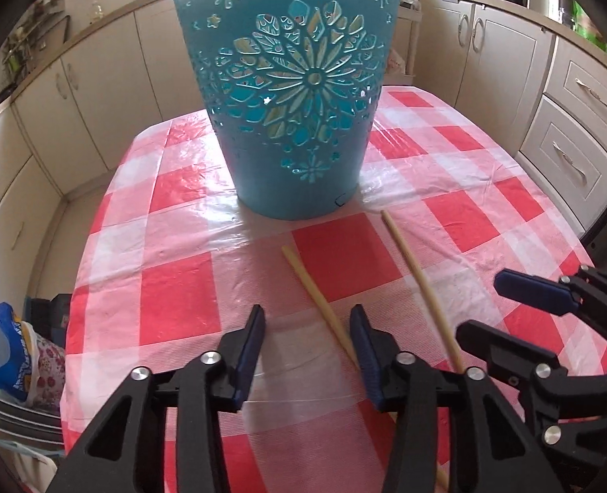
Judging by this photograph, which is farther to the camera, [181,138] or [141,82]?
[141,82]

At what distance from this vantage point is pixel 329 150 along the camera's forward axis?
0.131m

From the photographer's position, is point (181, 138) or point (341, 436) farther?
point (181, 138)

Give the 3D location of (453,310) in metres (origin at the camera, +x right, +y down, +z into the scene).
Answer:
(0.095, 0.041, 0.131)

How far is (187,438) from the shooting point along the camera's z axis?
4.5 centimetres

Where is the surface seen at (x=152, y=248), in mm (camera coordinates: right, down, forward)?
(-117, 1, 164)

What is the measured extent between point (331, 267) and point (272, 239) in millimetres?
45

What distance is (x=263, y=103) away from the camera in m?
0.101

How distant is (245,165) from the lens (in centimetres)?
14.2

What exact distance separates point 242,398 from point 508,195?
0.293 meters

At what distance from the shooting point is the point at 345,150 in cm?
13.7

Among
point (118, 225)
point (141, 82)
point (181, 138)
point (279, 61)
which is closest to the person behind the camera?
point (279, 61)

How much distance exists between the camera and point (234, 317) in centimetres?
13.5

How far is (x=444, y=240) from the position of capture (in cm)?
16.4

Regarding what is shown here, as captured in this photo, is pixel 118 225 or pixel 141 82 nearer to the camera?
pixel 118 225

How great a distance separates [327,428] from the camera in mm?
97

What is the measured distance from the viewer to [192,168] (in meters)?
0.220

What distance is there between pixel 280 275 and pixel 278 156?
0.235ft

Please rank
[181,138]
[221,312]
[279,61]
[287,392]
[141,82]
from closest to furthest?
[279,61] < [287,392] < [221,312] < [181,138] < [141,82]

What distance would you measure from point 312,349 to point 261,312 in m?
0.034

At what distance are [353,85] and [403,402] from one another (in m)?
0.134

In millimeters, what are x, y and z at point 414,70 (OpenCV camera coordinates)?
(488, -782, 792)

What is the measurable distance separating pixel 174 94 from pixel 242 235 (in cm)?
98.1
